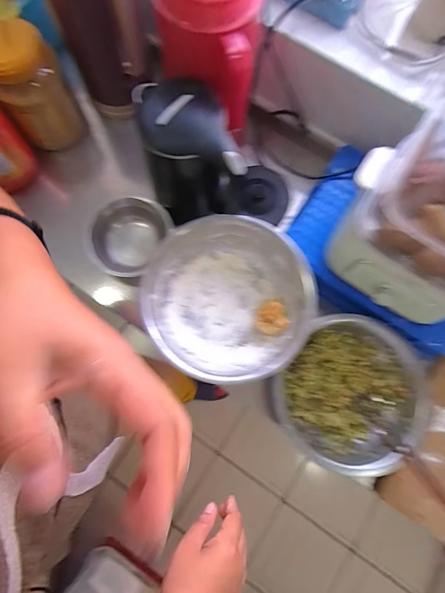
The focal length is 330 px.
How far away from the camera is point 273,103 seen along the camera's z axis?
2.309 feet

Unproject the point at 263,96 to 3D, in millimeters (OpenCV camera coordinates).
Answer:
(84, -416, 691)

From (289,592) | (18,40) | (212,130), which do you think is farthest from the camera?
(289,592)

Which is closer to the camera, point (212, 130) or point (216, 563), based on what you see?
point (216, 563)

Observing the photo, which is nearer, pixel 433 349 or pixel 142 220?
pixel 433 349

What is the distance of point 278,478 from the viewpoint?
133.5 cm

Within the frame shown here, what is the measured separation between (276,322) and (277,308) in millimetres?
30

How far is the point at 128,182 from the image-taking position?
0.880 metres

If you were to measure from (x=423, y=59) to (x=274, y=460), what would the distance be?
1.314 meters

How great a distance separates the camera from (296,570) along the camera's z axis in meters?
1.286

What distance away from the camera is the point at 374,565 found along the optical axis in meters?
1.289

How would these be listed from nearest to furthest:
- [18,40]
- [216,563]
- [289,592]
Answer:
[216,563] → [18,40] → [289,592]

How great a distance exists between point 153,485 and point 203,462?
1.317 metres

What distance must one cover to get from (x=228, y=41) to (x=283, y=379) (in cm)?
54.7

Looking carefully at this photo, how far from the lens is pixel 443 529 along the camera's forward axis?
572 mm

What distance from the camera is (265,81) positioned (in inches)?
25.78

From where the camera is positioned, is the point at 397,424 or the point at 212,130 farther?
the point at 397,424

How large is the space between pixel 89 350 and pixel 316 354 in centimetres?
53.0

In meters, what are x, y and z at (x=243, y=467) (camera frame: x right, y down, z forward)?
(0.082, 0.678, 1.315)

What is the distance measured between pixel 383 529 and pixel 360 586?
0.771 feet

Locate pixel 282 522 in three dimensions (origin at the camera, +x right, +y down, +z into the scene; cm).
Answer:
(23.3, 88.4, 130.1)

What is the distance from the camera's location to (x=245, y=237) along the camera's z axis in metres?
0.642

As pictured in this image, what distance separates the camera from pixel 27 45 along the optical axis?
569 millimetres
